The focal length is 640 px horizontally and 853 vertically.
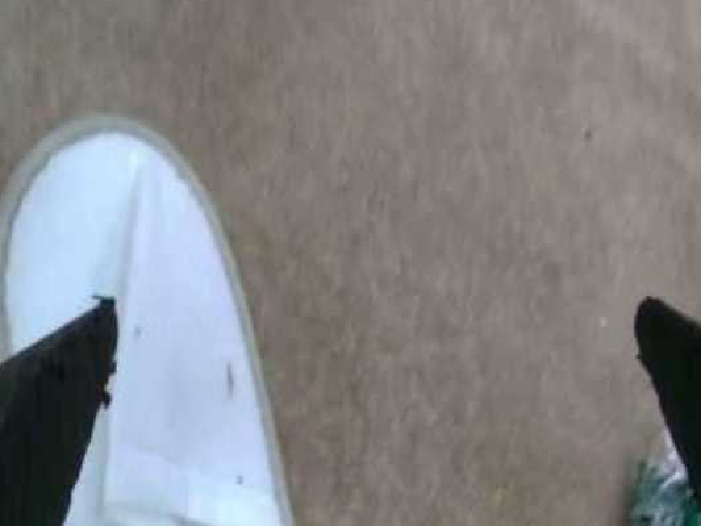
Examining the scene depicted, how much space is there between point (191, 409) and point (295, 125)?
143 millimetres

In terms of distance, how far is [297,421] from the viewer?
0.295 meters

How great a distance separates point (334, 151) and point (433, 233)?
0.068 m

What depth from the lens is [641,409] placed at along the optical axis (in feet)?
1.375

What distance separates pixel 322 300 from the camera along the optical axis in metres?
0.322

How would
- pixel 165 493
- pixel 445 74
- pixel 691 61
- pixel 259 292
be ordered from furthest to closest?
pixel 691 61, pixel 445 74, pixel 259 292, pixel 165 493

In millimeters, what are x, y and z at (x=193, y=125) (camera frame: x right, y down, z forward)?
(-78, -50, 316)

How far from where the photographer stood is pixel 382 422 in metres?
0.318

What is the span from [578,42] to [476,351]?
0.242 metres

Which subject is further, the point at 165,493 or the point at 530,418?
the point at 530,418

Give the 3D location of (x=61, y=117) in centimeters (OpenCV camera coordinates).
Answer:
(-12.9, -4.8, 28.4)

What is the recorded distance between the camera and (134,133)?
27.8 cm

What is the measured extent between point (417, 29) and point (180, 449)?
26.5cm

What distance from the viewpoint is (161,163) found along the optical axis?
275 mm

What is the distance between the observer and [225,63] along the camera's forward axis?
33.6 cm

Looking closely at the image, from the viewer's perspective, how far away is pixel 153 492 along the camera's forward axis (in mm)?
234

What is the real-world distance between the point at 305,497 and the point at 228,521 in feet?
0.165

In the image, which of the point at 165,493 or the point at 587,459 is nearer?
the point at 165,493

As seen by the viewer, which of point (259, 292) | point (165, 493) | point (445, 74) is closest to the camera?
point (165, 493)

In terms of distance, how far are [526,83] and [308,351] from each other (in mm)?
243

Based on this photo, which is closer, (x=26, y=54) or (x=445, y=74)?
(x=26, y=54)

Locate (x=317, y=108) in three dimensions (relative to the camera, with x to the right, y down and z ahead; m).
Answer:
(-0.019, -0.063, 0.358)

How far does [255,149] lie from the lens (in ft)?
1.082
